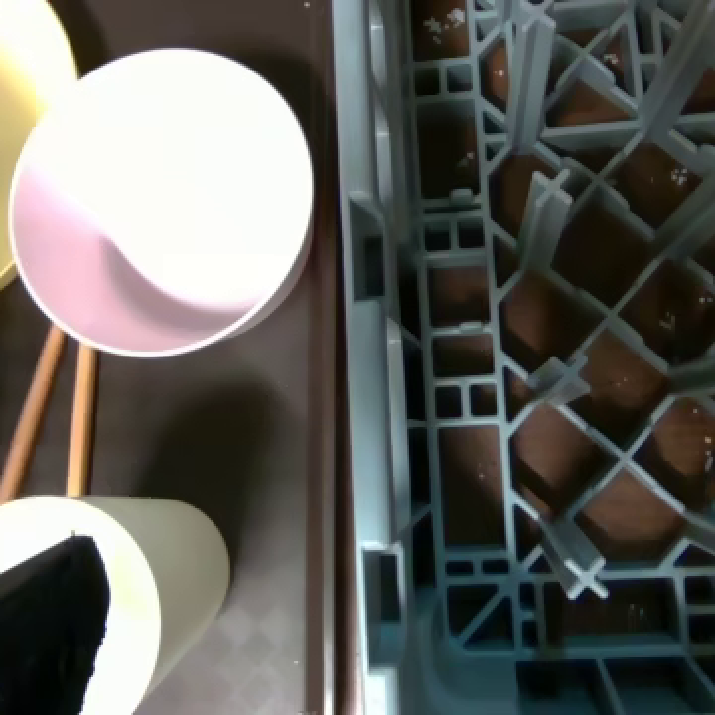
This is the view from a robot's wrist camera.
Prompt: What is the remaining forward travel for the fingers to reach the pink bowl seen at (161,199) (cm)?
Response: 21.3

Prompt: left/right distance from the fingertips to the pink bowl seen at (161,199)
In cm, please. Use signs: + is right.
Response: -11.1

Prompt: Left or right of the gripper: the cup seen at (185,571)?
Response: left

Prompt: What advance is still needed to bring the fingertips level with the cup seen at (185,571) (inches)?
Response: 3.6

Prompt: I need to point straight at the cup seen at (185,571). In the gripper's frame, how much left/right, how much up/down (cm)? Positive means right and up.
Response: [-7.5, -8.1]

